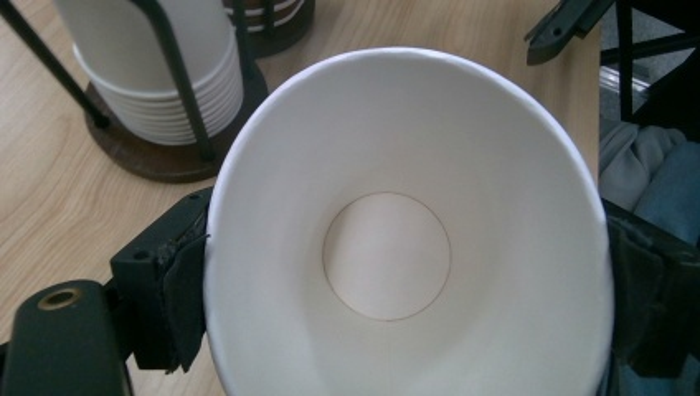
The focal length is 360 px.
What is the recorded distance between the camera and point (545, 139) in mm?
81

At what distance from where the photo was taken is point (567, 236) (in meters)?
0.081

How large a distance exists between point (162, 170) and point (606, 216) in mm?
206

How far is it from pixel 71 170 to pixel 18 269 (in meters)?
0.058

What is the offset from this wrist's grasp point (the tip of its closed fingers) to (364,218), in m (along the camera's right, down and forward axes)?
(-0.004, 0.006, 0.034)

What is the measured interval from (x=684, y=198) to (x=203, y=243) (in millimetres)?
291

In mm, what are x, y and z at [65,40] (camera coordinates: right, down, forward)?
(-191, -106, 238)

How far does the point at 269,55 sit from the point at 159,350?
232 mm

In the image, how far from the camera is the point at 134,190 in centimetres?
20.7

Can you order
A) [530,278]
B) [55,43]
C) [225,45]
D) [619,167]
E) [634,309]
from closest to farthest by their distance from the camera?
[634,309] < [530,278] < [225,45] < [55,43] < [619,167]

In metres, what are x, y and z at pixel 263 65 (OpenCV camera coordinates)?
(-0.062, -0.095, 0.255)

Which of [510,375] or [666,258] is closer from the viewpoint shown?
[666,258]

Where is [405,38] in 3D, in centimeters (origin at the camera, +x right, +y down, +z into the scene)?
(4.4, -12.8, 28.7)

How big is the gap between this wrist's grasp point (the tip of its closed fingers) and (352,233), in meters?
0.037

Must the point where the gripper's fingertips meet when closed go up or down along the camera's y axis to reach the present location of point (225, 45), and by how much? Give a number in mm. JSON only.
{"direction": "up", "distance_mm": 79}

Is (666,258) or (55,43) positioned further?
(55,43)

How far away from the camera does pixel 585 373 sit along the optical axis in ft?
0.235

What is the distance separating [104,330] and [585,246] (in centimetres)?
9.1

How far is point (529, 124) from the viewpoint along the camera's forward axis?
0.082 m

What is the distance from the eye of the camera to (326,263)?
0.143 meters

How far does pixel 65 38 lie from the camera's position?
0.785 feet

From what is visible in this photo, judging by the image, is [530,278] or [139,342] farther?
[530,278]

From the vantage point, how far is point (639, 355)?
66 millimetres

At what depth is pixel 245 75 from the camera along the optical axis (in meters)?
0.230

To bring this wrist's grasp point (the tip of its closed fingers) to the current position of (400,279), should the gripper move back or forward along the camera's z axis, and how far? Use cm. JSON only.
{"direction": "forward", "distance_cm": 2.9}

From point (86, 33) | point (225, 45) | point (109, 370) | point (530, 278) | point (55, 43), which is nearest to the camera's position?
point (109, 370)
